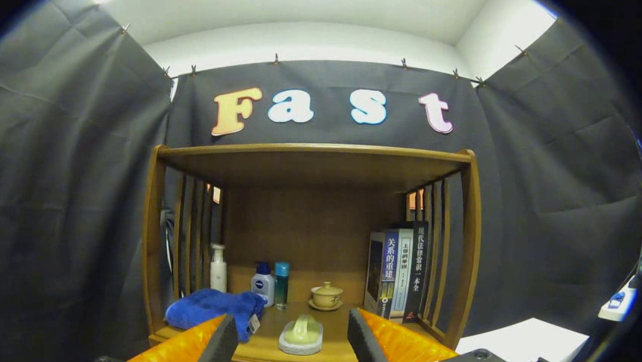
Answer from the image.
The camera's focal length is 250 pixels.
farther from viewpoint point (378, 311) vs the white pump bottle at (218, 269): the white pump bottle at (218, 269)
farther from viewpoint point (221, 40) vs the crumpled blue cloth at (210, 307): point (221, 40)
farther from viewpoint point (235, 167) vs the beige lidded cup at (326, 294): the beige lidded cup at (326, 294)
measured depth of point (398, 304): 47.7 centimetres
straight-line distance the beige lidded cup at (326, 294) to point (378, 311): 15.0 centimetres
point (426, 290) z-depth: 47.3 centimetres
